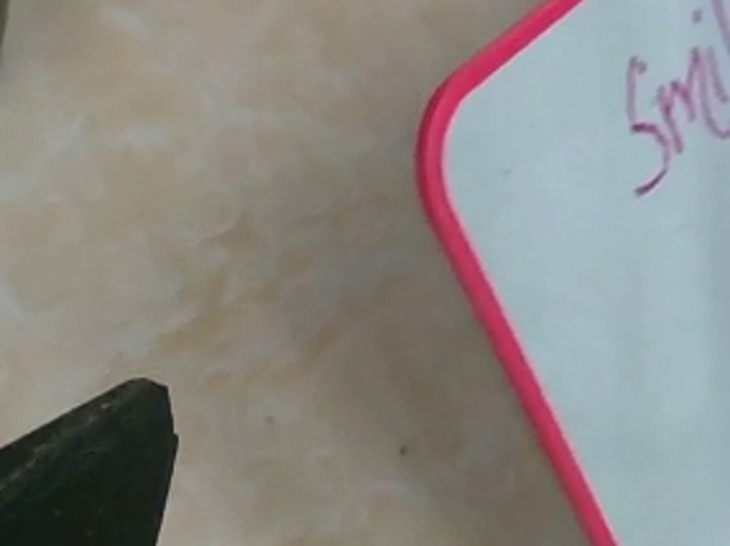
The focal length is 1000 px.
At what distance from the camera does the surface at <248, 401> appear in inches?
15.3 in.
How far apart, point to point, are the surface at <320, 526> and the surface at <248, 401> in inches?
2.2 in.
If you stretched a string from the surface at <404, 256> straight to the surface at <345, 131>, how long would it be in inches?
2.5 in.
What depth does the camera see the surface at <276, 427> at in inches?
15.3 in.
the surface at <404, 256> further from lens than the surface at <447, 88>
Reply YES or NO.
YES.
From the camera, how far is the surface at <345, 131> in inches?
17.7 in.
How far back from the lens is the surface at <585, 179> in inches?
10.4 in.
